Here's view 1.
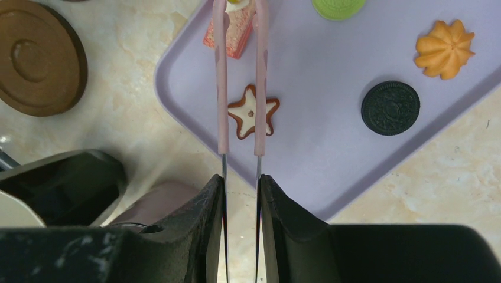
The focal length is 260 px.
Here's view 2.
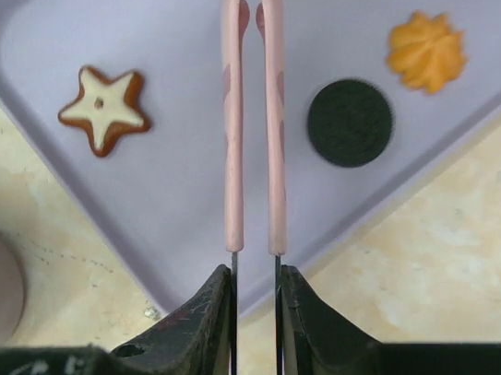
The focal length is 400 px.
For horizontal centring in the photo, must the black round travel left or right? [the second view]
Left
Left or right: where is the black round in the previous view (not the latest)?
Right
